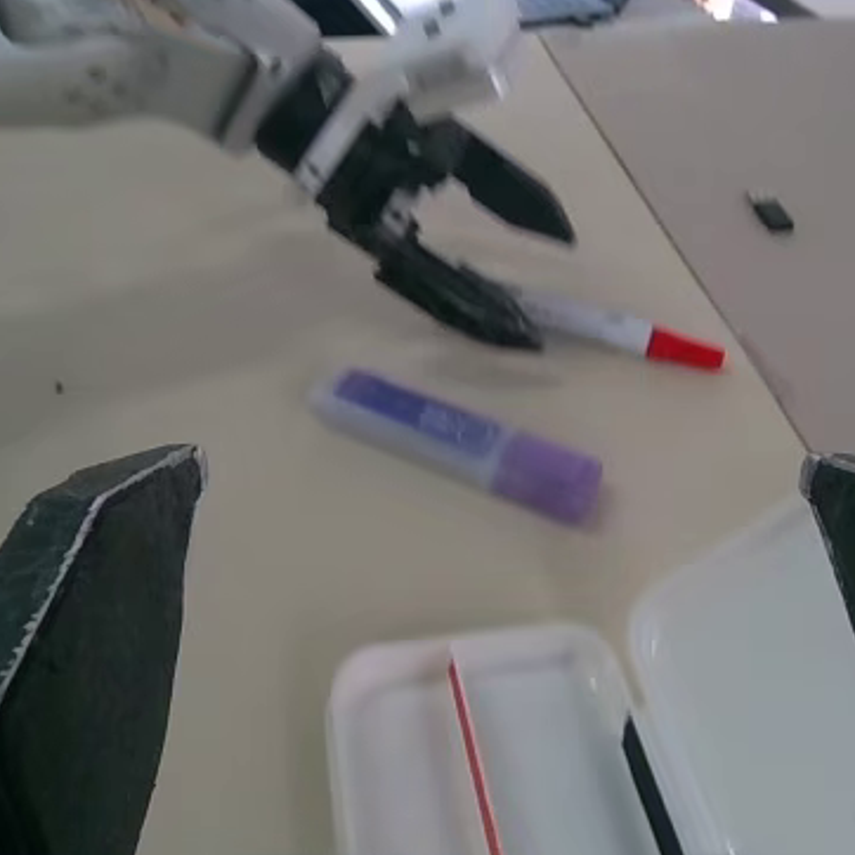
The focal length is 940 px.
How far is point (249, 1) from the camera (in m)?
0.342
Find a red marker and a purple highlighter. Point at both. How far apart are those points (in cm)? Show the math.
Red marker: pixel (558, 315), depth ≈ 40.2 cm
Purple highlighter: pixel (511, 464), depth ≈ 33.2 cm
Difference in the image plane ≈ 6.3 cm
Depth difference = 40.2 - 33.2 = 7.0 cm
Total distance = √(difference in the image plane² + depth difference²) = √(6.3² + 7.0²) = 9.4 cm
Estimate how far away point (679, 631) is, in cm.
27.1
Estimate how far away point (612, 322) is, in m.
0.399
